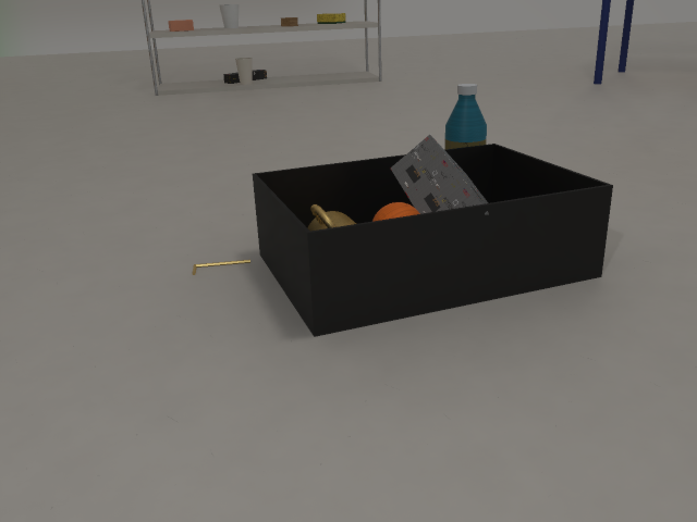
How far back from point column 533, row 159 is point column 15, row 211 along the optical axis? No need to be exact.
10 inches.
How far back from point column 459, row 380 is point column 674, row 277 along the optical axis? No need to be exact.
8 inches.
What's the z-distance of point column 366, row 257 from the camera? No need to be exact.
27 inches.
